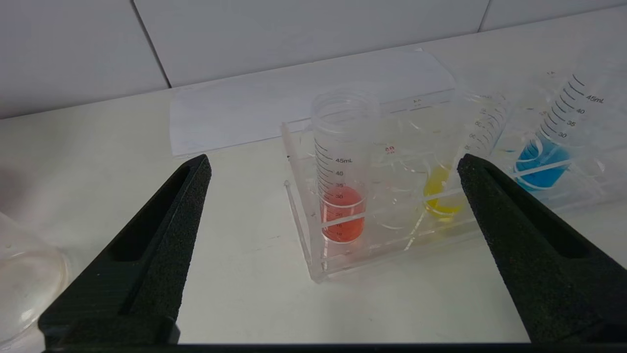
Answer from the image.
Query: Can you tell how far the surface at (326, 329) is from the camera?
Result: Somewhere near 19.9 cm.
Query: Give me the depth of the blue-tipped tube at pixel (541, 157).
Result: Roughly 20.7 cm.
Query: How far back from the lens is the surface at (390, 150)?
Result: 28.7 cm or so.
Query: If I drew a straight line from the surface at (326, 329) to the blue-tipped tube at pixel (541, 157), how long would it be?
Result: Straight line: 17.9 cm.
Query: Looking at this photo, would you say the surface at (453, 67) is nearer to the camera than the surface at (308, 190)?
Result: No.
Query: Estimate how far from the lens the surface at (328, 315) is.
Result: Its depth is about 20.4 cm.
